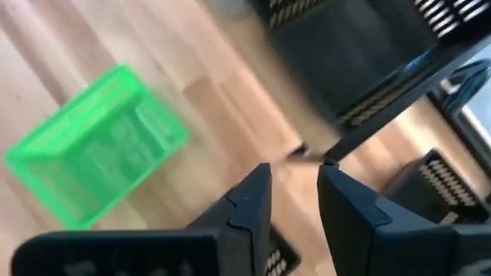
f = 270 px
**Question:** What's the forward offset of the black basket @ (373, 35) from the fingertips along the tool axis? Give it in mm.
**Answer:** 140 millimeters

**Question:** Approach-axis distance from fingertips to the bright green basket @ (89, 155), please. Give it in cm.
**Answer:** 20 centimeters

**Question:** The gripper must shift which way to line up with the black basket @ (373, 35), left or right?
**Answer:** right

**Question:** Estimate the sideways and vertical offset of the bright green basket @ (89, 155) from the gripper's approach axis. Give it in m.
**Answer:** 0.23 meters left; 0.09 meters down

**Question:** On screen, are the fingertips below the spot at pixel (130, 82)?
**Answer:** yes

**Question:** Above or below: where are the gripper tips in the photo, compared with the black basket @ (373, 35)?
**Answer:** below

